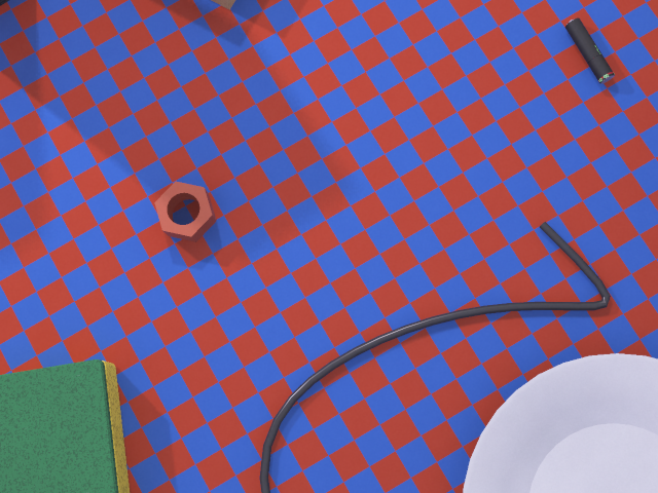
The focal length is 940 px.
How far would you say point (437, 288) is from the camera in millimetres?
582

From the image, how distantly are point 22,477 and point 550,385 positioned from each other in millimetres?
309

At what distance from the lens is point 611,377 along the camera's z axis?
55.1 cm

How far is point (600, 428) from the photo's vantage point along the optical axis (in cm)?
55.8

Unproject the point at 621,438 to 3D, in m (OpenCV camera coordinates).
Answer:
(0.172, 0.113, 0.556)

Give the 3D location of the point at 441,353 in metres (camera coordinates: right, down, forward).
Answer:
(0.068, 0.065, 0.574)

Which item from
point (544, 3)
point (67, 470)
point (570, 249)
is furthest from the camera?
point (544, 3)

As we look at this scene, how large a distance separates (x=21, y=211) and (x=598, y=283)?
0.365m

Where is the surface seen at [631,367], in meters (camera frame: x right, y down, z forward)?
(0.176, 0.070, 0.549)

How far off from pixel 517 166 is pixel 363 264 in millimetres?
115

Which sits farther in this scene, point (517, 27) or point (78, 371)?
point (517, 27)

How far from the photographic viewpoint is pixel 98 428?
544mm

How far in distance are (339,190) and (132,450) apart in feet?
0.670

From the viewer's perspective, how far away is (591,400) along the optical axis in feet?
1.820

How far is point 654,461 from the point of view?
1.813ft

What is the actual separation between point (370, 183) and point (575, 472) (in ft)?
0.701

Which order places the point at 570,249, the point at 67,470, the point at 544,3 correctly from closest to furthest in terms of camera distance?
the point at 67,470, the point at 570,249, the point at 544,3

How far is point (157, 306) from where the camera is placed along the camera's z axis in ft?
1.929

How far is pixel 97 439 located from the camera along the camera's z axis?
542 mm

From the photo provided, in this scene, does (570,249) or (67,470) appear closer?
(67,470)

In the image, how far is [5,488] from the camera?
539 mm

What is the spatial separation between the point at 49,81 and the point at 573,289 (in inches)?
14.22
